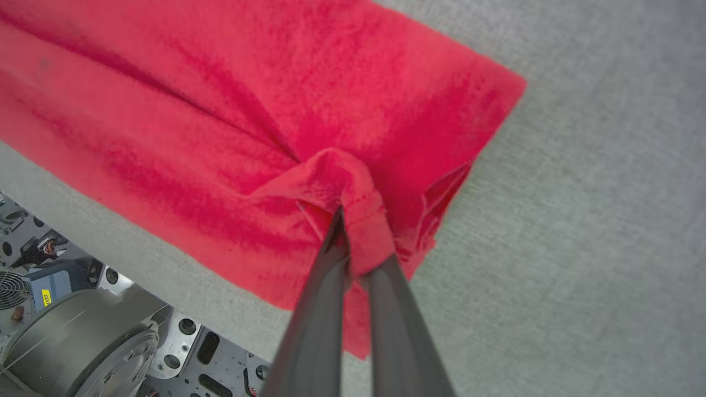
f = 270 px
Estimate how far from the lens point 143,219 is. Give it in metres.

~0.127 m.

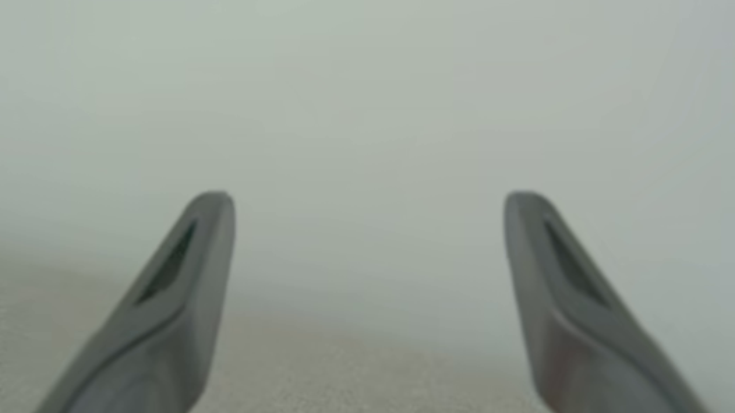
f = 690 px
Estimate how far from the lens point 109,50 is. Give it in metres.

~0.637 m.

